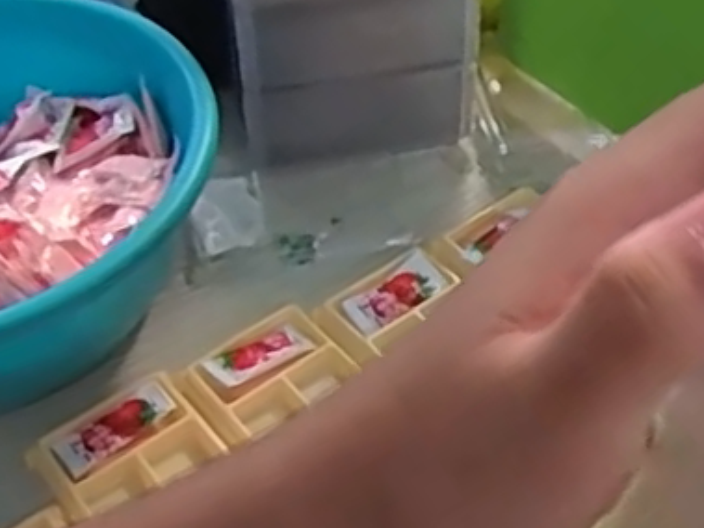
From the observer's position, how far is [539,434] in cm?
18.3

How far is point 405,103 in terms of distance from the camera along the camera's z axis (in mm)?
614

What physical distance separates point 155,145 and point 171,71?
4.1 centimetres

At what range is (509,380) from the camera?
0.185 m

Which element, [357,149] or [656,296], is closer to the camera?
[656,296]

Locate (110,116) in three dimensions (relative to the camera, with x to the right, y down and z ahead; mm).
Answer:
(-134, -82, 574)

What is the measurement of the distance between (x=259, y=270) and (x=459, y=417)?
39.7cm

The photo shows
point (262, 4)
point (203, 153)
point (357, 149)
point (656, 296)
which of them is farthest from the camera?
point (357, 149)

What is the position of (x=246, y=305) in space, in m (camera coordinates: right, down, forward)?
(-0.058, 0.023, 0.568)

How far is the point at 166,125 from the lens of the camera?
1.828ft

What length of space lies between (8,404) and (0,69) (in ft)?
0.704

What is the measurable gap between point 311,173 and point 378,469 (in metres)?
0.435

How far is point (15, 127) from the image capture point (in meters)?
0.582

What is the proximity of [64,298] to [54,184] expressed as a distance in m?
0.144

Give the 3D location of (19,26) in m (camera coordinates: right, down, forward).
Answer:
(-0.193, -0.138, 0.596)

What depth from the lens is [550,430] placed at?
180mm

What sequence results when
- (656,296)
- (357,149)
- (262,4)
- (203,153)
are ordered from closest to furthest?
(656,296), (203,153), (262,4), (357,149)

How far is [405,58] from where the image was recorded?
59.6cm

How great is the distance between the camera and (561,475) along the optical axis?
183mm

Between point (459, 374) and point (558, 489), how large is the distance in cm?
2.7

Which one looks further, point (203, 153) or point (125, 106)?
point (125, 106)

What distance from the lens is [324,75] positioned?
1.956 ft

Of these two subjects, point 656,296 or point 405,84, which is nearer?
point 656,296
